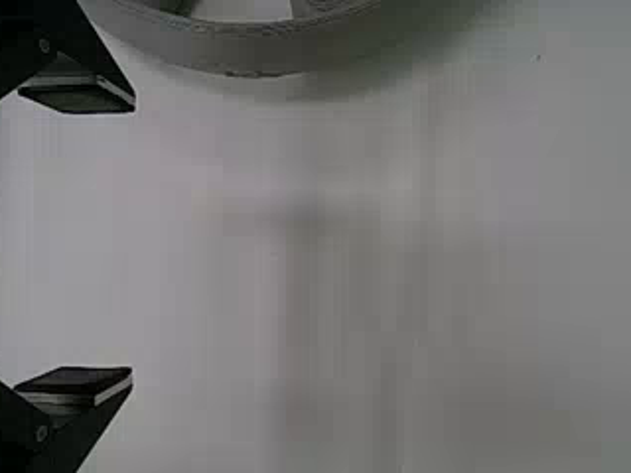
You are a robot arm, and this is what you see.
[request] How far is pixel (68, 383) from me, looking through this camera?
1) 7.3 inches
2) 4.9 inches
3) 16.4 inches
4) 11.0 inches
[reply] 2
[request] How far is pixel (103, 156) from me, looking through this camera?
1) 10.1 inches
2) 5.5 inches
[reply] 1
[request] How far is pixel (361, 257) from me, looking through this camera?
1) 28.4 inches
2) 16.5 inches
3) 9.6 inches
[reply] 3
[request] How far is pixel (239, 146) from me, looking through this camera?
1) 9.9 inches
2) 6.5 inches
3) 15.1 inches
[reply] 1
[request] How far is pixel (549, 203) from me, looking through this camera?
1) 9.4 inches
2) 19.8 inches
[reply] 1
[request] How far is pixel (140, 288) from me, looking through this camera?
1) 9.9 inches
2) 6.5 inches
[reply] 1
